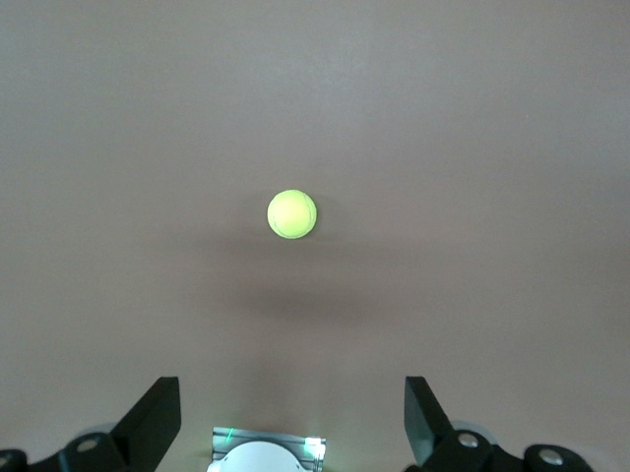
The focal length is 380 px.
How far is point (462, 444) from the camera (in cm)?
10.2
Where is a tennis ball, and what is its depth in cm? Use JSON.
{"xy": [291, 211], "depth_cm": 50.1}
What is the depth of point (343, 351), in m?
0.603
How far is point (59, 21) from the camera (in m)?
0.495
